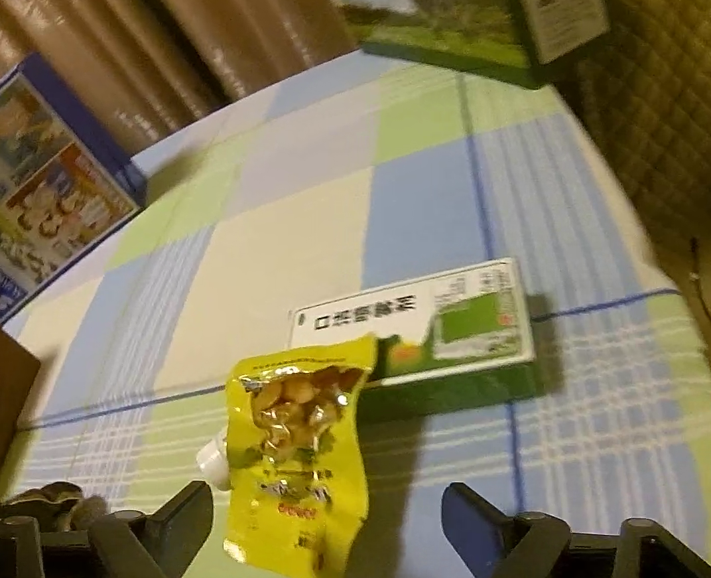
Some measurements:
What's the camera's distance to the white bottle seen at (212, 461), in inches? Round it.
9 in.
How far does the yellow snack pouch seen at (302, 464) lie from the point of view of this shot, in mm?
195 mm, roughly.
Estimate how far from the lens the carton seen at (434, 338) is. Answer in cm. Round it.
Its depth is about 21 cm.
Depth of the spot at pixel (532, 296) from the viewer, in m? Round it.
Roughly 0.24 m.
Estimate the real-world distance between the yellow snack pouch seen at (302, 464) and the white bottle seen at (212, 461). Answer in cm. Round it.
My estimate is 5 cm.
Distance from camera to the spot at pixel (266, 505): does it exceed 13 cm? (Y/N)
Y.
